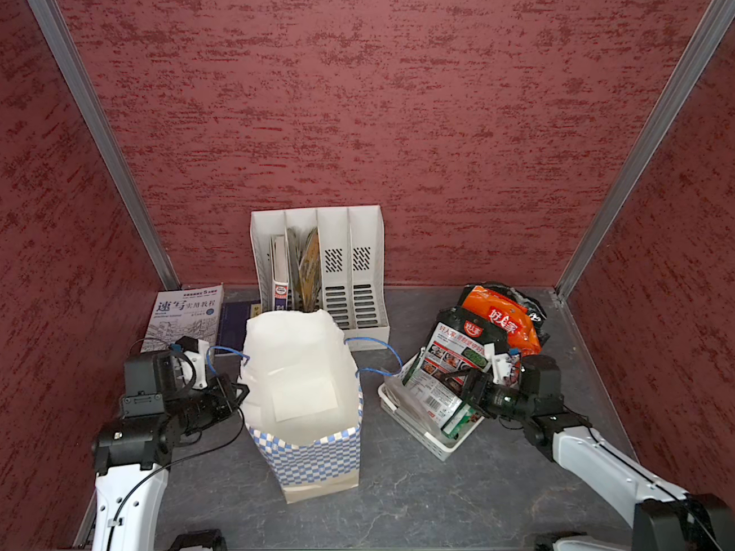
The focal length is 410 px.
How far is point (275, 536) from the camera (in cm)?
80.3
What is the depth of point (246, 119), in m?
0.881
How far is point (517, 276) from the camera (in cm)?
127.5
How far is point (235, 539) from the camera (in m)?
0.798
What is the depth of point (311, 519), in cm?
82.1
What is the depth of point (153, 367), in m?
0.532
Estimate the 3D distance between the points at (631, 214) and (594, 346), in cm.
35.7
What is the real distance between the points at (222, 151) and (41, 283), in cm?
46.4
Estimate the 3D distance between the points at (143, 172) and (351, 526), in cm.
93.4
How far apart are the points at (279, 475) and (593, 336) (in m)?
0.943
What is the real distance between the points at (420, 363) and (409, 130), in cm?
52.6
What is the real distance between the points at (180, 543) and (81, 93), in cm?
87.8
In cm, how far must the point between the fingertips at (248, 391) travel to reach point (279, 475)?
16.0
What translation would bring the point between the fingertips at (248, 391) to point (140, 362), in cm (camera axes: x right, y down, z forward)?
-8.8, -6.9, -20.2
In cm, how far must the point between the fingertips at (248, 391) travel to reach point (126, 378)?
23.4
